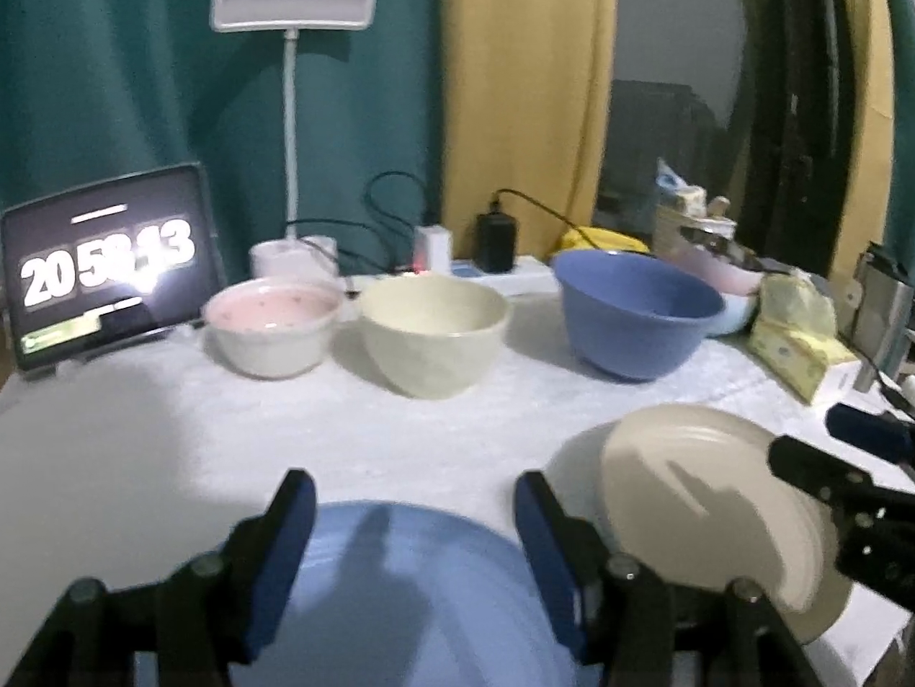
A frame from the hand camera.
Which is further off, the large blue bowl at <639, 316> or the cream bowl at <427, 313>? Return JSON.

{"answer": "cream bowl"}

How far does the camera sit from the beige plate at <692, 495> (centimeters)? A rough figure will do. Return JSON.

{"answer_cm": 24}

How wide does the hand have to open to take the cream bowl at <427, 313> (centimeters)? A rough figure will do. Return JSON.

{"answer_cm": 10}

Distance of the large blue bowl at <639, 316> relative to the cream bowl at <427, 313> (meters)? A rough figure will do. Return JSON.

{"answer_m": 0.18}

